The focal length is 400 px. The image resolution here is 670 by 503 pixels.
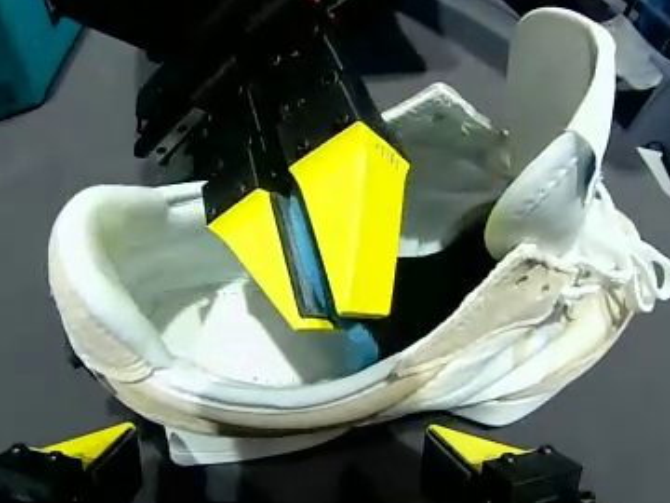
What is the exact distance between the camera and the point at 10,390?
5.76 inches

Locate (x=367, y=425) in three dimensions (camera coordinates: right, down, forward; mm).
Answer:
(16, 80, 169)

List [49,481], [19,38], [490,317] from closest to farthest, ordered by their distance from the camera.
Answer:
[49,481] < [490,317] < [19,38]

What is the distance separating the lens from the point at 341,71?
0.091 metres

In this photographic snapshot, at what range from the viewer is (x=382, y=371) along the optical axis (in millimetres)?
95

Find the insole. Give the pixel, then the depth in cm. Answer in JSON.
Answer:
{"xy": [309, 265], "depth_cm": 9.2}

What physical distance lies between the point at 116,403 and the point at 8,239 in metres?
0.142

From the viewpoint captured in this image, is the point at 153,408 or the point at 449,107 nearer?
the point at 153,408

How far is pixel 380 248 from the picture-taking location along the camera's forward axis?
8.5 cm

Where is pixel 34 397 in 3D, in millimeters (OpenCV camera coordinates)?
(-153, 72, 148)

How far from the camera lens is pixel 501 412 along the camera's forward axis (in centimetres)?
16.5

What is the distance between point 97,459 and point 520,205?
0.111 m

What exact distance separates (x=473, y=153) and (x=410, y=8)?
1.306 feet

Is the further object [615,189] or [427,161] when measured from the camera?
[615,189]

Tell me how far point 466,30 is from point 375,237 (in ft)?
1.458

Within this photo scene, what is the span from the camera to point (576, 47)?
0.241 ft

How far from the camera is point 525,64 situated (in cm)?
9.9

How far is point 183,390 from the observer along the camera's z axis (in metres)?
0.085
